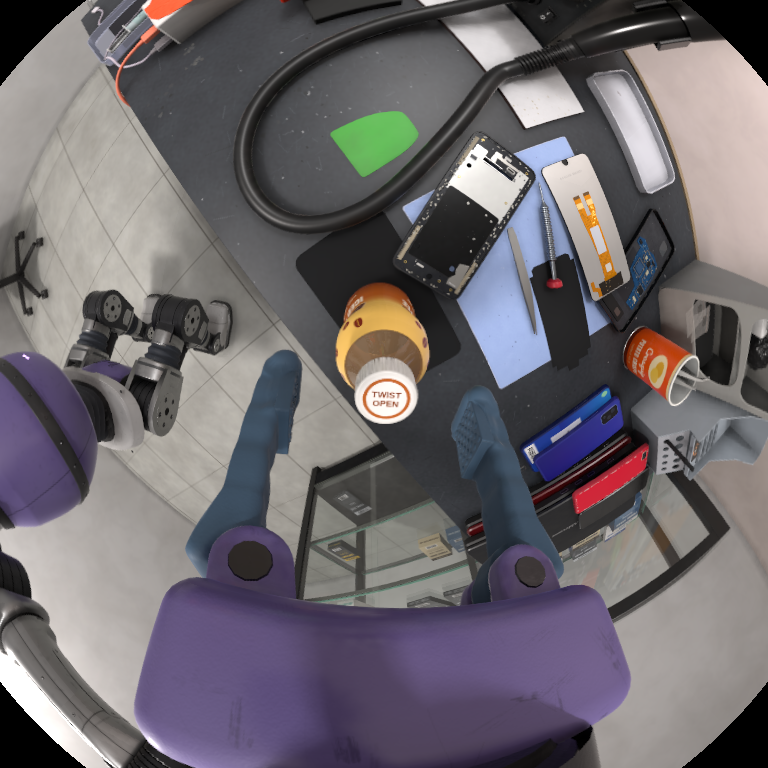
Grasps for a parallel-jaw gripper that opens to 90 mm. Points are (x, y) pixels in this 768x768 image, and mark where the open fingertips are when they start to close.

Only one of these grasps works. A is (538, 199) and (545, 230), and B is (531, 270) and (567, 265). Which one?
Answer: B

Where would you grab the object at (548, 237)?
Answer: [[533, 236], [557, 234]]

